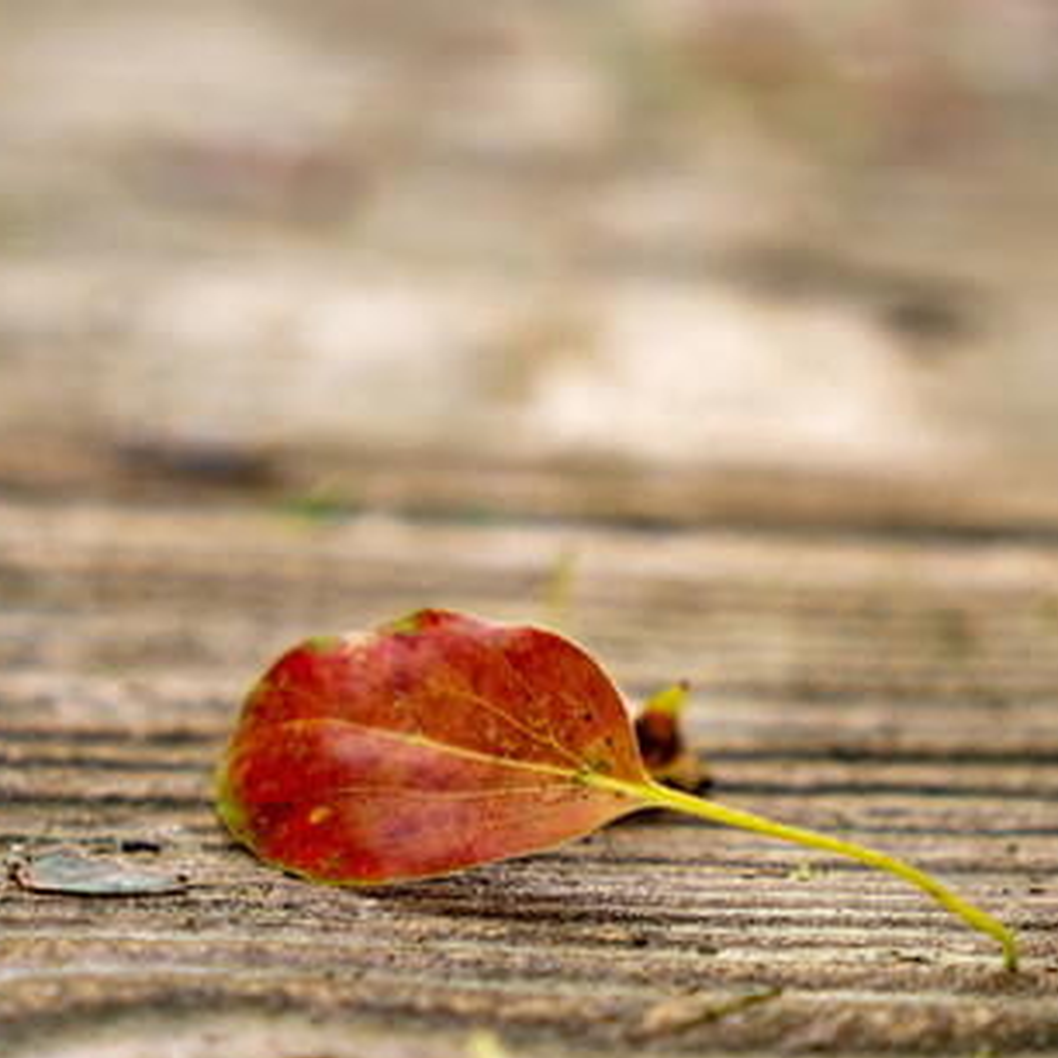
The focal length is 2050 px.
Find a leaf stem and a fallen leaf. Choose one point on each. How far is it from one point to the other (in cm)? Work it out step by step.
Leaf stem: pixel (817, 845), depth ≈ 13.2 cm
Fallen leaf: pixel (458, 762), depth ≈ 13.9 cm
Difference in the image plane ≈ 2.4 cm
Depth difference = 13.9 − 13.2 = 0.7 cm
Total distance = √(difference in the image plane² + depth difference²) = √(2.4² + 0.7²) = 2.5 cm
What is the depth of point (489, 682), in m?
0.14
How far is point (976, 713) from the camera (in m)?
0.17
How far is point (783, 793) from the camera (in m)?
0.16
